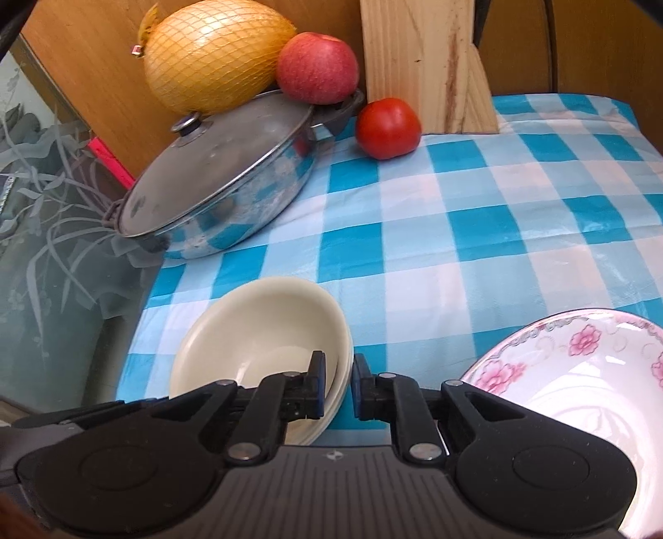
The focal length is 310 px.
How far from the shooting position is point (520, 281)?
0.190m

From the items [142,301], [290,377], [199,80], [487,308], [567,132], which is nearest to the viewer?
[290,377]

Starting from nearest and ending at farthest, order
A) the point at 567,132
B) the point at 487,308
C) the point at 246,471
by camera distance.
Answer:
the point at 246,471 → the point at 487,308 → the point at 567,132

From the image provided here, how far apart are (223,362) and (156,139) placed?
47.6 centimetres

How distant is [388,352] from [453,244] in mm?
99

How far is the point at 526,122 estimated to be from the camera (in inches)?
11.22

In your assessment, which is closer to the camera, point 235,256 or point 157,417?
point 157,417

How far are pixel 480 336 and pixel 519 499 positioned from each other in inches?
6.17

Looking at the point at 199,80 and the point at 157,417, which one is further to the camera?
the point at 199,80

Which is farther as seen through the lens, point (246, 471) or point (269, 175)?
point (269, 175)

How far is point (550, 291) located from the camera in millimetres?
176

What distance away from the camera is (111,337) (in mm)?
626

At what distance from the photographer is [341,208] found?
291 mm

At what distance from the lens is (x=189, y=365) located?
0.540 feet

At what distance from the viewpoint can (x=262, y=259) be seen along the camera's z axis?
28.9 cm

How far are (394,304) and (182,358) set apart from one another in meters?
0.145

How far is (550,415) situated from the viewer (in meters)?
0.130

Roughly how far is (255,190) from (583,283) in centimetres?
26.9

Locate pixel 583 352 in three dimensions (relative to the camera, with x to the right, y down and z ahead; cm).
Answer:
(12.9, 3.3, 11.9)

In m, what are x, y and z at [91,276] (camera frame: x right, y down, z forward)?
(-0.568, -0.027, 0.559)

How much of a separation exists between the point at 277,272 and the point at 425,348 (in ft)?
0.478

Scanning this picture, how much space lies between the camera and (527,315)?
0.575ft

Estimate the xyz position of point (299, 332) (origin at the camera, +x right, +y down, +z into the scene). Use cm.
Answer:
(-2.1, 2.6, 18.3)
